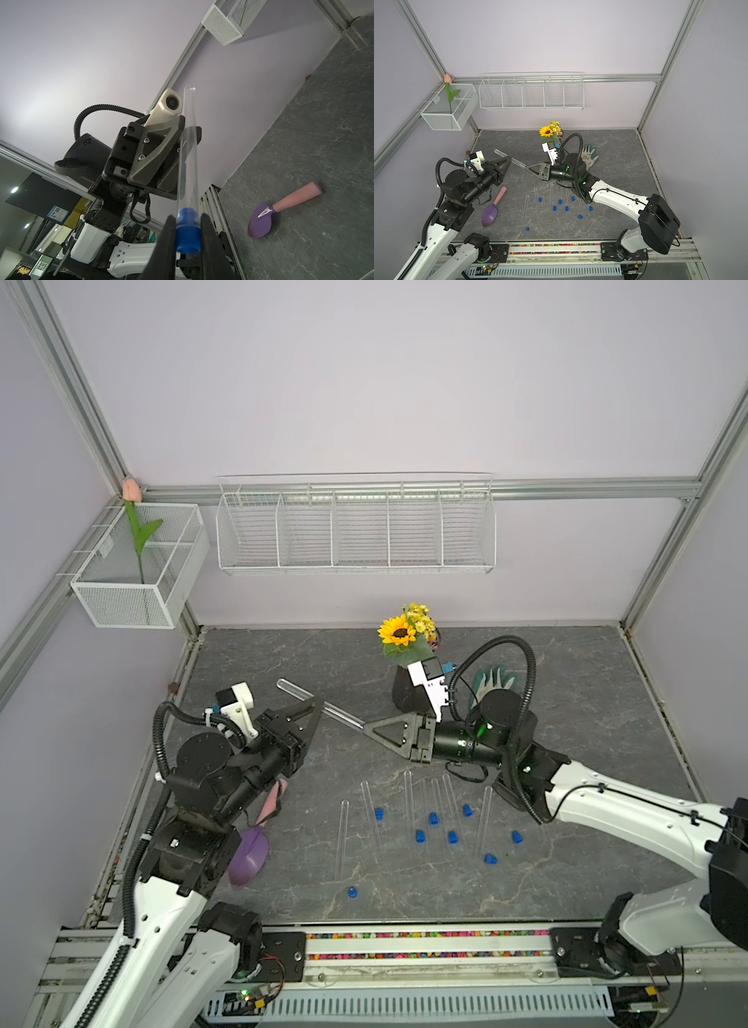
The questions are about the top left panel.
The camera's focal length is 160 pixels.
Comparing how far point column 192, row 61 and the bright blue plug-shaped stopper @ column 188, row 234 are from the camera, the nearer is the bright blue plug-shaped stopper @ column 188, row 234.
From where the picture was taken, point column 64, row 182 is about 24.8 inches away.
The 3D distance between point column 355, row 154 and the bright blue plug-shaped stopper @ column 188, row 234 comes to 15.9 inches.
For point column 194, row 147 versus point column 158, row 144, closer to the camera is point column 194, row 147.
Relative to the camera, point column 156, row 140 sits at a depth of 7.0 inches.
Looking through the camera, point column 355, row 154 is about 12.3 inches away.
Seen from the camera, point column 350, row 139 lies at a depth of 13.1 inches.
